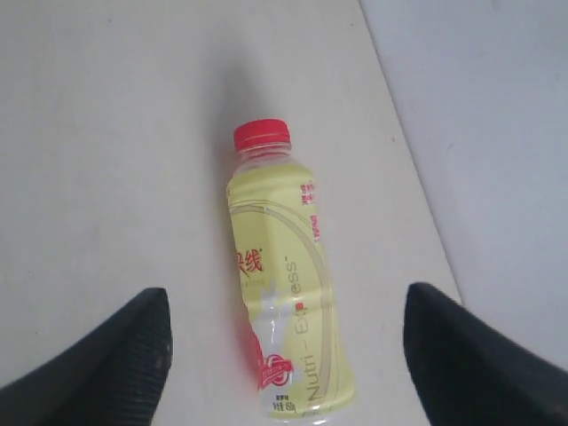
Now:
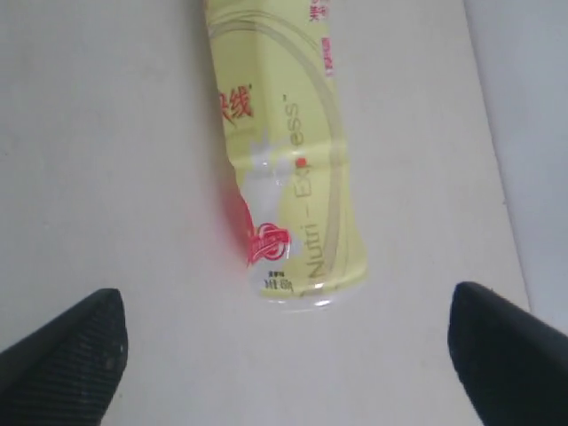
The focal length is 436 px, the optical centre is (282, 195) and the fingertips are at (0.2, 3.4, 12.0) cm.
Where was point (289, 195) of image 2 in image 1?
[291, 332]
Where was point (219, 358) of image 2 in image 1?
out of view
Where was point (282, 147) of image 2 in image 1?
[285, 295]
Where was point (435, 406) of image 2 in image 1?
out of view
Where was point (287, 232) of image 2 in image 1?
[290, 362]
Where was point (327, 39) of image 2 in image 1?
[315, 216]
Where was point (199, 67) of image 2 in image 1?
[220, 230]
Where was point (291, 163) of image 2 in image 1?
[292, 307]
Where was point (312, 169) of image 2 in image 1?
[308, 311]
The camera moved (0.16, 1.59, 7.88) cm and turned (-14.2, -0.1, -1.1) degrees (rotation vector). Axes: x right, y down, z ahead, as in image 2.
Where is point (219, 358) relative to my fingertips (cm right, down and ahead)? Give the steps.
In image 1: out of view, so can't triangulate
Depth by eye ≈ 25.9 cm
Right of the camera = (x - centre x) × depth / focal length = (219 - 282) × 25.9 / 436 = -3.7 cm
Down from the camera = (y - centre y) × depth / focal length = (358 - 195) × 25.9 / 436 = 9.7 cm
Offset = (right, down, depth) - fingertips = (-3.7, 9.7, 25.9) - (0.2, 3.4, 12.0) = (-3.9, 6.3, 13.9) cm
Would closing now pinch that exact spot? no
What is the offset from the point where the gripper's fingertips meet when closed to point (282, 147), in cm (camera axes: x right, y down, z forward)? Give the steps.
In image 1: (285, 295)
Lens distortion: small
With the camera's turn undone = (285, 295) rotated by (14.2, 0.1, 1.1) degrees = (285, 185)
Shift in y = 185 - 147 = 38 px
Pixels from centre = 185 - 195 = -10 px
Depth = (focal length × move down - pixels from centre × move ahead) / shift = (436 × 1.59 - (-10) × 7.88) / 38 = (693.24 - (-78.8)) / 38 = 772.04 / 38 = 20.3 cm
Right of the camera = (x - centre x) × depth / focal length = (282 - 282) × 20.3 / 436 = 0.0 cm
Down from the camera = (y - centre y) × depth / focal length = (147 - 195) × 20.3 / 436 = -2.2 cm
Offset = (right, down, depth) - fingertips = (0.0, -2.2, 20.3) - (0.2, 3.4, 12.0) = (-0.2, -5.6, 8.3) cm
Would closing now pinch that exact spot? no
